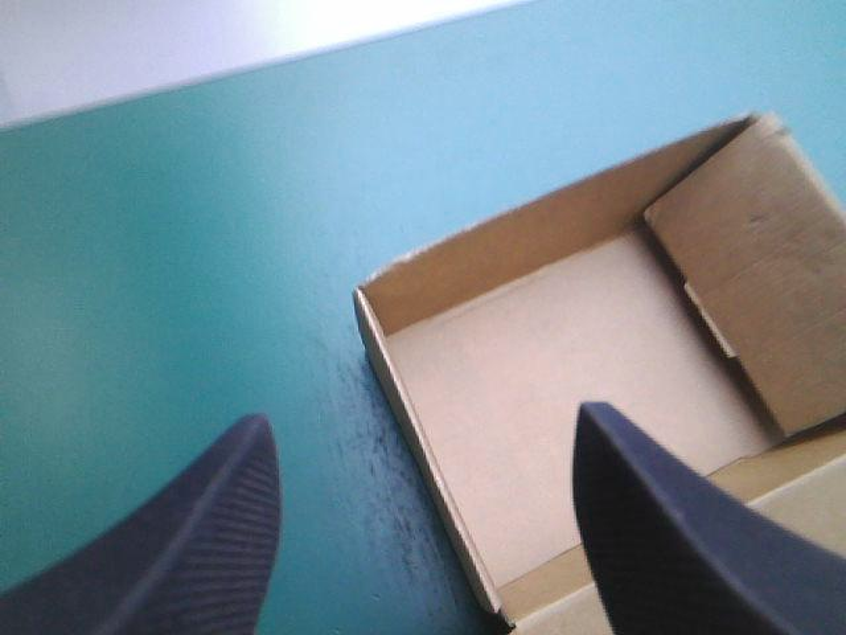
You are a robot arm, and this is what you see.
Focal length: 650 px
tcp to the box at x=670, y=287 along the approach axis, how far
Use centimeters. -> 35.8cm
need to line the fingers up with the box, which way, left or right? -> Right
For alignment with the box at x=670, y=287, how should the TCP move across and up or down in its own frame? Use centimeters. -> Right 19.1cm; down 10.5cm
